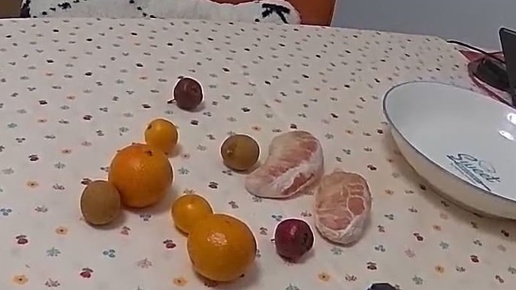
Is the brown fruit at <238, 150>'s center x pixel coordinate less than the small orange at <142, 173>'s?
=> no
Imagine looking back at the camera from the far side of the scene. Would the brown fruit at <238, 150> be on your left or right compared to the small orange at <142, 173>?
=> left
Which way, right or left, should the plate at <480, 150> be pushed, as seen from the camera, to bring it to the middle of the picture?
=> left
